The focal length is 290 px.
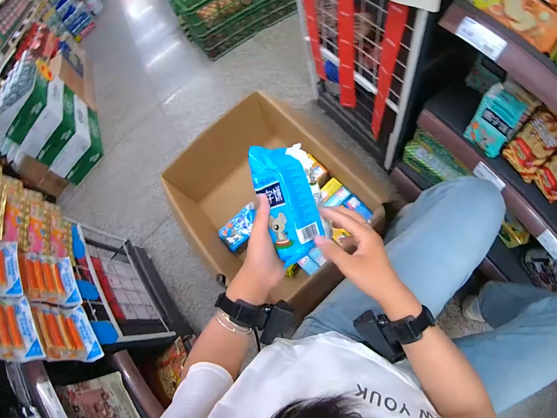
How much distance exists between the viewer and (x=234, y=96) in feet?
4.264

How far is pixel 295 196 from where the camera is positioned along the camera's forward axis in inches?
14.87

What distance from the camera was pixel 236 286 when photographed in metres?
0.392

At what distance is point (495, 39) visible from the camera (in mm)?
290

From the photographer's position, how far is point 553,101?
24.6 centimetres

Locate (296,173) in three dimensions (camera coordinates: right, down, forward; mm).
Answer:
(24, -47, 382)

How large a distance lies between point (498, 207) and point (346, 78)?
510mm

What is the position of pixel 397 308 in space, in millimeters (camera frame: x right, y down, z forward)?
(137, 122, 313)

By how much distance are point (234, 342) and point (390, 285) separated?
0.731 feet

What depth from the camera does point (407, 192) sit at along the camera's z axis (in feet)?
2.953

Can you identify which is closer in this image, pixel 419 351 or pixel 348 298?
pixel 419 351

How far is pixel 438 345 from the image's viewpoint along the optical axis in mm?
289

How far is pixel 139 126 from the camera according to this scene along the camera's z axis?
1.419 metres

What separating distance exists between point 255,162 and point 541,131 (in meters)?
0.553

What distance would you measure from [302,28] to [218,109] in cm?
66.8

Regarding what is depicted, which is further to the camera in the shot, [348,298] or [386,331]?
[348,298]

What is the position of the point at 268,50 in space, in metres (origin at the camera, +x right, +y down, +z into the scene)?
(-0.088, -0.783, 1.310)

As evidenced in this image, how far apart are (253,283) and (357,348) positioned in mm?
163

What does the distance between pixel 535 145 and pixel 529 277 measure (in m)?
0.472

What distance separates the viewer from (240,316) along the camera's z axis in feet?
1.259
